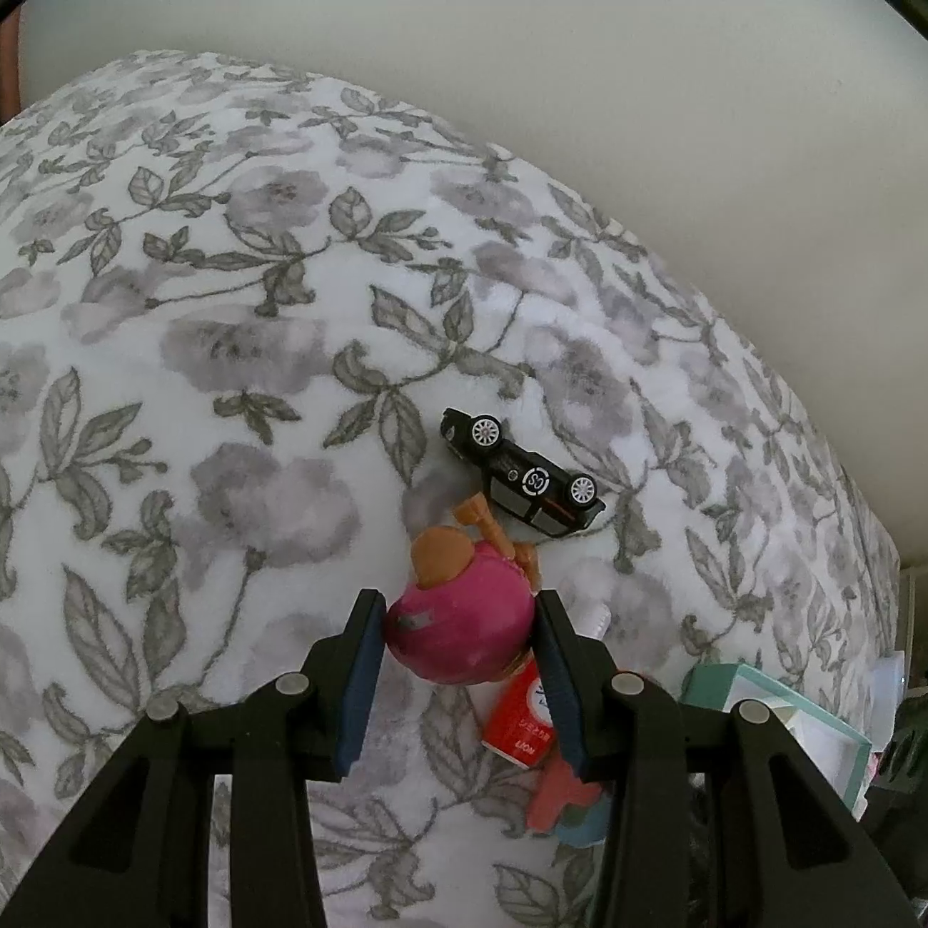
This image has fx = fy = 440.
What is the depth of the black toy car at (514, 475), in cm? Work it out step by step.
True size ~ 2.3 cm
Opposite edges: (498, 504), (529, 451)
Apparent size = sqrt((529 - 498)**2 + (504 - 451)**2) = 61 px
Depth = focal length * true size / apparent size = 440 * 2.3 / 61 = 16.6 cm
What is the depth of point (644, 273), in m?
0.283
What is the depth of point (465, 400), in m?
0.195
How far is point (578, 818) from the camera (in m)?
0.137
